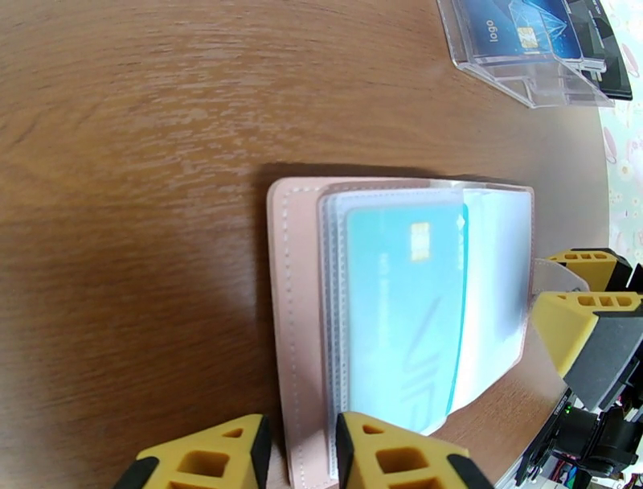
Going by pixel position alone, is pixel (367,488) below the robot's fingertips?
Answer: yes
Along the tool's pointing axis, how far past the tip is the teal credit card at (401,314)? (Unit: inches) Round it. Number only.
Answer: 1
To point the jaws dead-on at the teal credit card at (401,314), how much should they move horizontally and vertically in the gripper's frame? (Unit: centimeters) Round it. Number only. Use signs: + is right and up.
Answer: 3, 2
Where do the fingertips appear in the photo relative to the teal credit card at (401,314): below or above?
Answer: below
